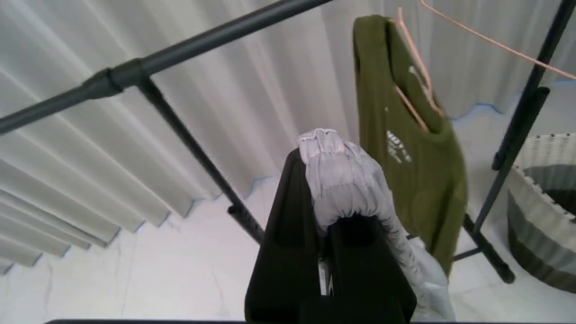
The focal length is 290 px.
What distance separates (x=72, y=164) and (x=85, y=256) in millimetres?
743

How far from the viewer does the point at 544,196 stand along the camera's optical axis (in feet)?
2.478

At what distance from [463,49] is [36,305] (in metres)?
2.479

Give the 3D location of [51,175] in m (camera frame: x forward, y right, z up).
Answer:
(1.303, -1.039, -0.052)

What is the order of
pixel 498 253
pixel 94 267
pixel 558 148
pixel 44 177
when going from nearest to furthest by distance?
pixel 558 148 → pixel 498 253 → pixel 44 177 → pixel 94 267

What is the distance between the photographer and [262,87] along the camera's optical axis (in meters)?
1.208

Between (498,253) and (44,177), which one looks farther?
(44,177)

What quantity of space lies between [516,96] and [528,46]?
340mm

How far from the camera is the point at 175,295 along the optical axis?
1387 millimetres

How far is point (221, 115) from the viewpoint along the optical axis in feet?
4.207

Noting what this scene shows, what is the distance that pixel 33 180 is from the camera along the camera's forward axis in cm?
131.4

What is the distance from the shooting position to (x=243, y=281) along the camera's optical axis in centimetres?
132.8

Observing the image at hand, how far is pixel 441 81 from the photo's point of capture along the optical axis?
134.1 centimetres

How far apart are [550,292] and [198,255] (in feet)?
4.699

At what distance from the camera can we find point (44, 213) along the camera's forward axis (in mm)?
1460

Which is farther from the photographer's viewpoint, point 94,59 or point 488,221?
point 488,221

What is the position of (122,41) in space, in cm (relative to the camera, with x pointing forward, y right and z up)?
(94.4, -52.2, 39.5)

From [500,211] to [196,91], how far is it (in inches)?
52.35

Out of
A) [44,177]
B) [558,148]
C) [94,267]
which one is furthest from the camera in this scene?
[94,267]

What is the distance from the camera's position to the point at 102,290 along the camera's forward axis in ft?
5.008

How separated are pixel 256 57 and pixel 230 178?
651mm

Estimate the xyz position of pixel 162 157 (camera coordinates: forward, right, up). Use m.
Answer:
(1.398, -0.580, 0.026)
